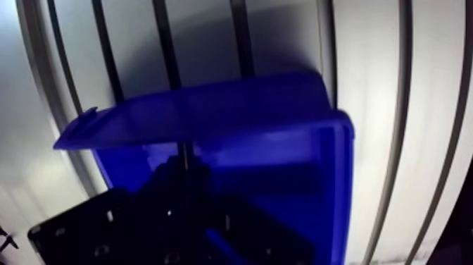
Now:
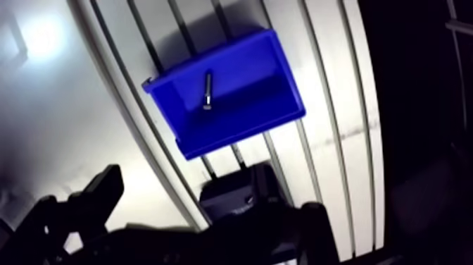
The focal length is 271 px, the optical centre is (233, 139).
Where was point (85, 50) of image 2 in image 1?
[22, 36]
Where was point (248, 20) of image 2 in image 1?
[291, 50]
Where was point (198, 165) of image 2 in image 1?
hidden
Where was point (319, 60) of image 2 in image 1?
[392, 157]
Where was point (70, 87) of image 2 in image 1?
[8, 82]
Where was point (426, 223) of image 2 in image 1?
out of view
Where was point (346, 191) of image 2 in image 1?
out of view
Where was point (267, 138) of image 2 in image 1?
hidden
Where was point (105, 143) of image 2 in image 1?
[45, 168]
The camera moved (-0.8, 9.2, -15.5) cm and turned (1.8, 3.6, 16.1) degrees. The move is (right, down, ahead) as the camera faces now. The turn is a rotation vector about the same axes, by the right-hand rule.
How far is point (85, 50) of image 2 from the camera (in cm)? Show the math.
Same point in image 1: (22, 36)
Lens distortion: too large to triangulate
Depth ≈ 31.1 cm
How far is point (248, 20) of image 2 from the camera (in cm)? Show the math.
Same point in image 1: (291, 50)
Lens distortion: too large to triangulate
Depth ≈ 30.9 cm
